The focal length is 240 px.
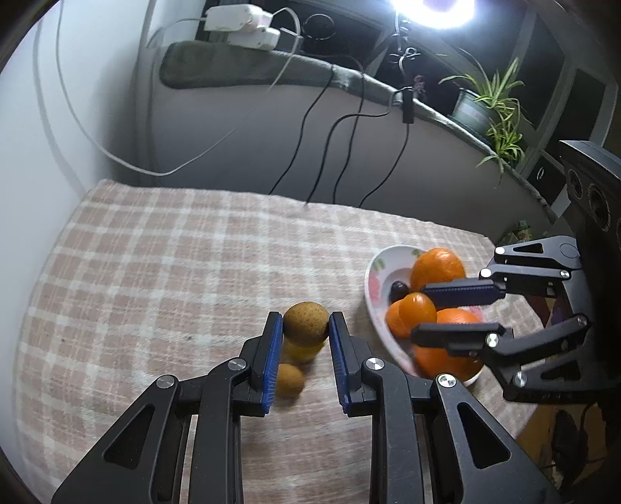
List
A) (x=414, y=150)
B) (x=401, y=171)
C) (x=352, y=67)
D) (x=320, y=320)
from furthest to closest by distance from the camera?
(x=401, y=171), (x=414, y=150), (x=352, y=67), (x=320, y=320)

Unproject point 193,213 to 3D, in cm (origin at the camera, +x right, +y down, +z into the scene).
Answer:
(-13.1, -5.1, 25.3)

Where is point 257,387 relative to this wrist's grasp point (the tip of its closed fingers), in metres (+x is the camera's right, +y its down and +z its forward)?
(-0.016, 0.009, -0.061)

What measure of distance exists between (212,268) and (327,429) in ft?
0.569

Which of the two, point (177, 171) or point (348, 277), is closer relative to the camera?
point (348, 277)

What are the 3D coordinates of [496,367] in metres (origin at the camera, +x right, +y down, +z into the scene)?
(0.092, 0.054, 0.078)

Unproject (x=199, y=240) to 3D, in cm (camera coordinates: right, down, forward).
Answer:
(-11.0, -1.6, 23.0)

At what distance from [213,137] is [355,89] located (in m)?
0.262

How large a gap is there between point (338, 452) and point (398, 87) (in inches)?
21.36

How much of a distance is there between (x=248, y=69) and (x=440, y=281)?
398mm

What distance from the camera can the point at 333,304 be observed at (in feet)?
0.748

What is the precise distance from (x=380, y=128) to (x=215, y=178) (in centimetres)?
33.4

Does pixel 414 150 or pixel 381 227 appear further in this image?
pixel 414 150

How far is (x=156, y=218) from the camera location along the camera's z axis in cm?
23.2

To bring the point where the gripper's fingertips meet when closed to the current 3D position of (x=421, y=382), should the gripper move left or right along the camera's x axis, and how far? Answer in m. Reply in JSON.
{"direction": "right", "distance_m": 0.042}

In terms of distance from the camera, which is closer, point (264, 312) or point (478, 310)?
point (264, 312)

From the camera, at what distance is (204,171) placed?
410mm

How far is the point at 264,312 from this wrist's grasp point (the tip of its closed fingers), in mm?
80

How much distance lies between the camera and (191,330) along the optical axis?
0.168 metres

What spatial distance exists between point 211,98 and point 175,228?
0.813 feet

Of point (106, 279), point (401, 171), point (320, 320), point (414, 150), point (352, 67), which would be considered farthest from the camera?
point (401, 171)

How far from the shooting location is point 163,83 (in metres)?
0.261

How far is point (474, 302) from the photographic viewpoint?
0.125 m

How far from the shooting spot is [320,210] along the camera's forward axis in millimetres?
330

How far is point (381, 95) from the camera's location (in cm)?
33.9

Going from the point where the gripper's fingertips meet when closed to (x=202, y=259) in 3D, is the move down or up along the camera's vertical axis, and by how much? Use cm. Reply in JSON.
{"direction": "up", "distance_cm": 3.2}

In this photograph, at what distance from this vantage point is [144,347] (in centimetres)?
14.3
